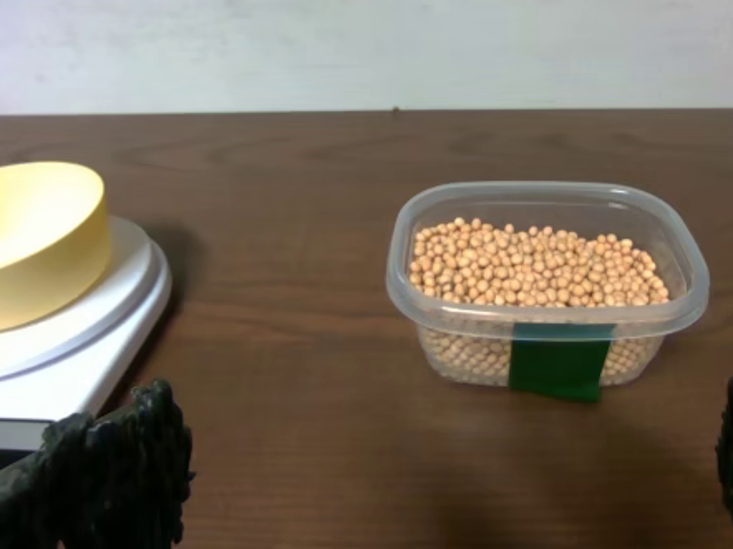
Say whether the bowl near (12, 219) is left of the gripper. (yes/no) Yes.
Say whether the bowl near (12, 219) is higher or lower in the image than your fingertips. Higher.
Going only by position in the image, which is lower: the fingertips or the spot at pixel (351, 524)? The spot at pixel (351, 524).
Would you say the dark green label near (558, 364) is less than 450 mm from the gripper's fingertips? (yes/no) Yes.
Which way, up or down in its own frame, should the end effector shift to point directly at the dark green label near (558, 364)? Down.
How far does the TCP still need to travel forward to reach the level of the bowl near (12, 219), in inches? 9.2 in.
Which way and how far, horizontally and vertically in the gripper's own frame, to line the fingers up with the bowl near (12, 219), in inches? 10.6 in left and 2.0 in down.
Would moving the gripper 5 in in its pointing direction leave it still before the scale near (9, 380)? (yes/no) Yes.
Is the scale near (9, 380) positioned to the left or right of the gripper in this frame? Left.
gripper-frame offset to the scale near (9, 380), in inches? 9.0 in left, 4.3 in down and 6.0 in forward.
